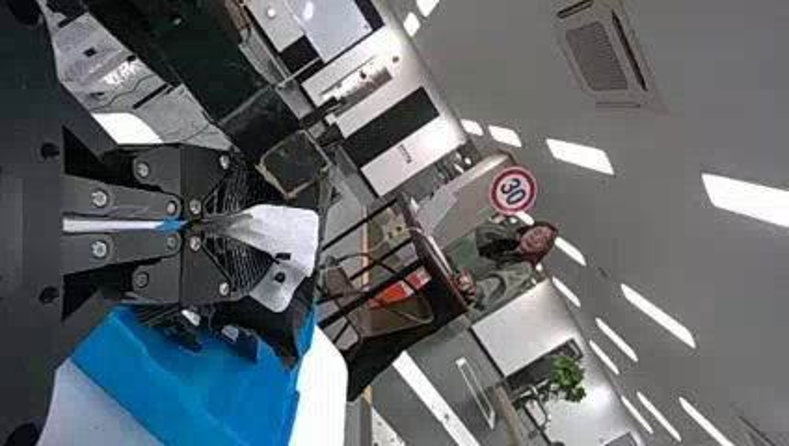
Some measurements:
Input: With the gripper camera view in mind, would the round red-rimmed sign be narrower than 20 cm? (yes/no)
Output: no
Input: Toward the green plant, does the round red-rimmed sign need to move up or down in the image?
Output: down
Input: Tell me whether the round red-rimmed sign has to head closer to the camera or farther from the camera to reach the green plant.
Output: farther
